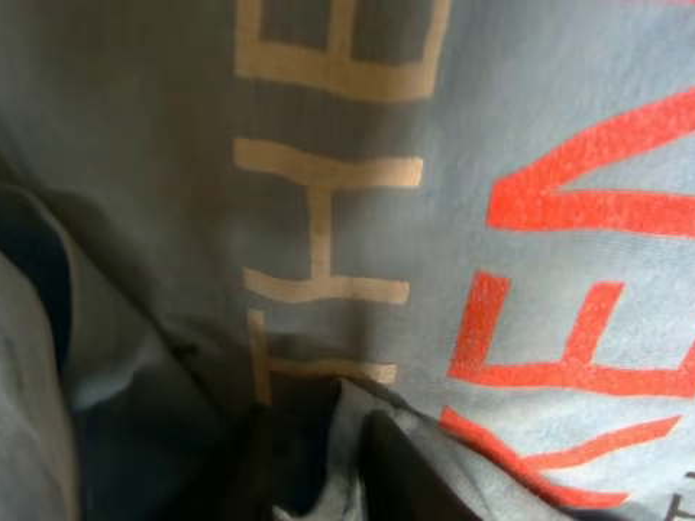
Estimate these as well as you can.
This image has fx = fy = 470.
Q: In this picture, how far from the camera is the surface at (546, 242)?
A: Maybe 8.6 cm.
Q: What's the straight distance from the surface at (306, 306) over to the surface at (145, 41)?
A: It's about 5.4 cm.
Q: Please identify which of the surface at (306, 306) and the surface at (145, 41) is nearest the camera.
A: Should be the surface at (145, 41).
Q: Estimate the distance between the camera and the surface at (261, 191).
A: It's 8.0 cm away.
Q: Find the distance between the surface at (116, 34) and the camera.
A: Roughly 6.5 cm from the viewpoint.
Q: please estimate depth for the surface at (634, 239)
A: Depth: 8.6 cm.
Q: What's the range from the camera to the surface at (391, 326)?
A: About 9.7 cm.
